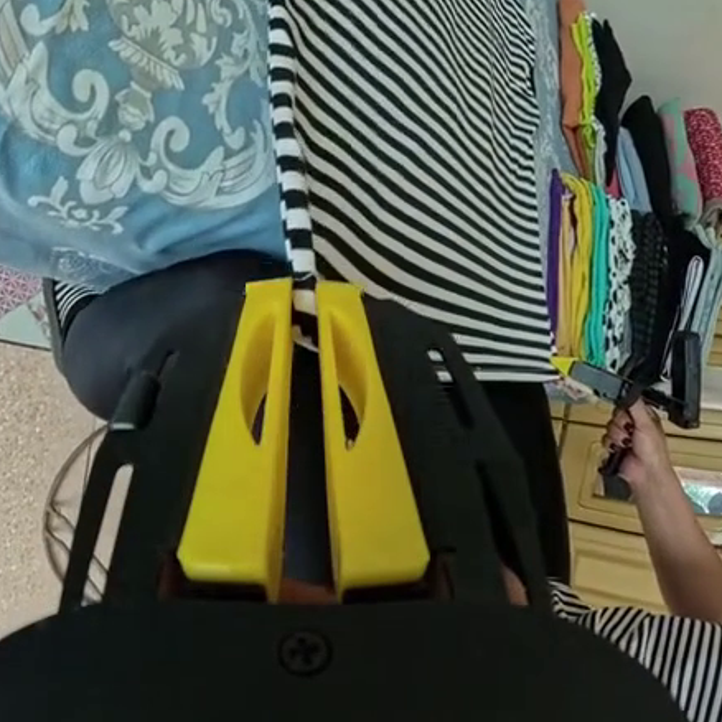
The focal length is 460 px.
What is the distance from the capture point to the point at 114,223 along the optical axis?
22.3 cm

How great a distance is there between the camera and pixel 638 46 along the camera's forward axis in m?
1.06

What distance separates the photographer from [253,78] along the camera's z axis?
0.24 meters

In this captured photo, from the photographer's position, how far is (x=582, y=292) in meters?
0.81

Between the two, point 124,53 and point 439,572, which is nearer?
point 439,572

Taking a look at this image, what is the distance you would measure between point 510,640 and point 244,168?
0.25 m

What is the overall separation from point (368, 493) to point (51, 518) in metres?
0.83

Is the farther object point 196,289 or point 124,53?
point 196,289

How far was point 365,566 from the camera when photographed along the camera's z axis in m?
0.07

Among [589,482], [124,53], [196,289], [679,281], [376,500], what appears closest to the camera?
[376,500]

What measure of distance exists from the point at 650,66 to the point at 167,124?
5.191 feet

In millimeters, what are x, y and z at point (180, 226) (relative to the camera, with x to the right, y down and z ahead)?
(-102, -75, 241)

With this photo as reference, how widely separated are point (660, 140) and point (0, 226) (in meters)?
1.63

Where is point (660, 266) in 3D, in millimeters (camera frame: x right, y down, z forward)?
(806, -226, 1089)

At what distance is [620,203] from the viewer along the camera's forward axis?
851 mm

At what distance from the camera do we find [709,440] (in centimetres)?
149.3

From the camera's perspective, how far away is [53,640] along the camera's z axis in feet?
0.15

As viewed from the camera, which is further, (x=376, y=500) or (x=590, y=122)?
(x=590, y=122)

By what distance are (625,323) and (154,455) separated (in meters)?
0.94

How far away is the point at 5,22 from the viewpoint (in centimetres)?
12.1

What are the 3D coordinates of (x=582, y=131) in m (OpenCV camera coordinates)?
(0.507, -0.489, 0.889)

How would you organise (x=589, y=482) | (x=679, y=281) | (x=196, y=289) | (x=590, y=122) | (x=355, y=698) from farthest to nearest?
(x=589, y=482) → (x=679, y=281) → (x=590, y=122) → (x=196, y=289) → (x=355, y=698)

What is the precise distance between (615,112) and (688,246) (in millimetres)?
418
